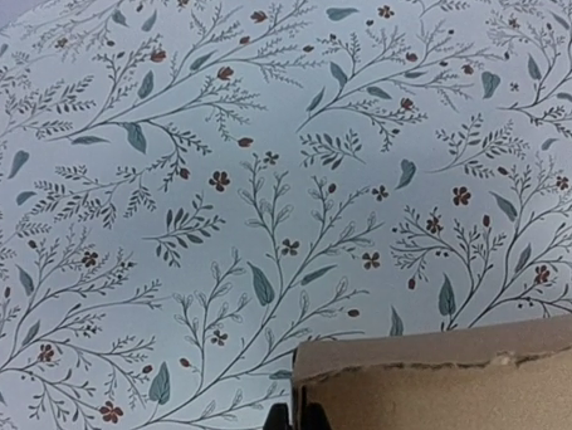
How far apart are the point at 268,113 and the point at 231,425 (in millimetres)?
253

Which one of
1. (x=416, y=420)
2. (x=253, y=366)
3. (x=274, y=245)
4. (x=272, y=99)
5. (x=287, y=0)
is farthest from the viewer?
(x=287, y=0)

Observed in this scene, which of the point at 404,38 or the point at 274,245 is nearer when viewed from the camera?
the point at 274,245

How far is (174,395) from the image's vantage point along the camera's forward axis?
298 mm

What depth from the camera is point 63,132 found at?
368 millimetres

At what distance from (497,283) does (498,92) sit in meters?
0.179

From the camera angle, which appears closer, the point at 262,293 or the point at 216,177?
the point at 262,293

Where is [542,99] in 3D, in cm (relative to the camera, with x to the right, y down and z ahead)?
(24.7, -11.0, 35.2)

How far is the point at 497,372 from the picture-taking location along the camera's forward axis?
12.4 centimetres

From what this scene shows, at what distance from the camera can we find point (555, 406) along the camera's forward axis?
11.9 cm

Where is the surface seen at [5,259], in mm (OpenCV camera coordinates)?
(-257, 43, 335)

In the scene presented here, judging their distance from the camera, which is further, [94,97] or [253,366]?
[94,97]

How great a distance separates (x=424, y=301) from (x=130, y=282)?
22.9 cm

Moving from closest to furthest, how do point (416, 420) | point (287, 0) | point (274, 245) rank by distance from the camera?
point (416, 420) < point (274, 245) < point (287, 0)

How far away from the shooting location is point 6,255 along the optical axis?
336 millimetres

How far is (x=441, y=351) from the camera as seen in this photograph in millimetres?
132

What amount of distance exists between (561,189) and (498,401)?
0.927ft

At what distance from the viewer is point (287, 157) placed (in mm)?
347

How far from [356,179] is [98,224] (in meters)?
0.218

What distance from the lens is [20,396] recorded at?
11.81 inches

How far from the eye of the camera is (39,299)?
323mm

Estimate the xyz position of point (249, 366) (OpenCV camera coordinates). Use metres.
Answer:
(-0.027, 0.112, 0.303)

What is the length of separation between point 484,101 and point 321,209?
0.184 metres
